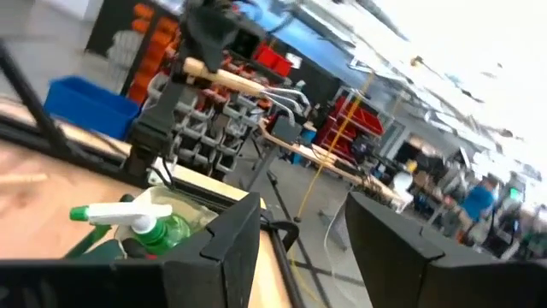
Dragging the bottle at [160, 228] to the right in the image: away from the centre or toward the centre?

toward the centre

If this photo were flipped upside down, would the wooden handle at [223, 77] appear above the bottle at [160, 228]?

no

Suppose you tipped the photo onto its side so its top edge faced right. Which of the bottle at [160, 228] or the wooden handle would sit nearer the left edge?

the bottle

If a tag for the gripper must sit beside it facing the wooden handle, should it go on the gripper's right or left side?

left

